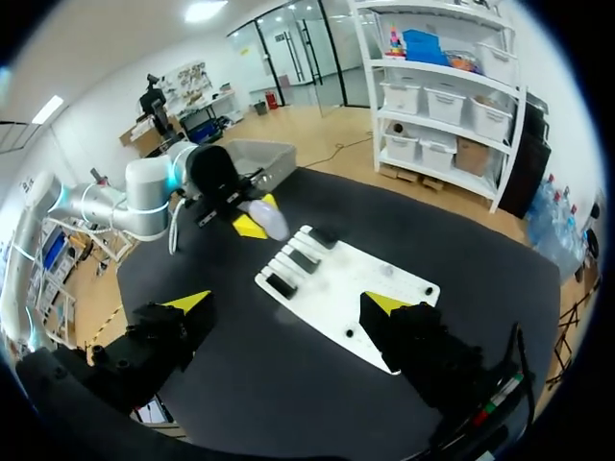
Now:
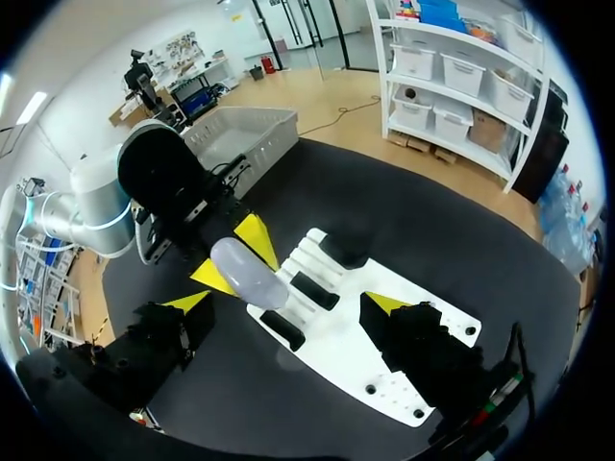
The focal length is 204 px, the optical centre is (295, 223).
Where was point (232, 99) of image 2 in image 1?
[237, 132]
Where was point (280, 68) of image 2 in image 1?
[282, 104]
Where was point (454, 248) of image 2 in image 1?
[411, 236]
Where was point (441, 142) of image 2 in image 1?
[428, 171]
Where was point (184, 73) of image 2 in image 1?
[193, 103]
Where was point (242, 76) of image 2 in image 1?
[247, 110]
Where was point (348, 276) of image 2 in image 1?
[330, 254]
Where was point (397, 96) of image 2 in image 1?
[387, 131]
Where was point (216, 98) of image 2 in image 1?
[222, 130]
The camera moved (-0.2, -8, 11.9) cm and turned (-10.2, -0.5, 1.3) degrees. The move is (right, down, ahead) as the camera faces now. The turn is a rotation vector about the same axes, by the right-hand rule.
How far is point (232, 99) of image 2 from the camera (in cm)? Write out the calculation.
In image 1: (237, 132)
Lens distortion: too large to triangulate
Depth ≈ 308.5 cm
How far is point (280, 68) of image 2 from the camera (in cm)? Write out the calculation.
In image 1: (282, 104)
Lens distortion: too large to triangulate
Depth ≈ 342.2 cm
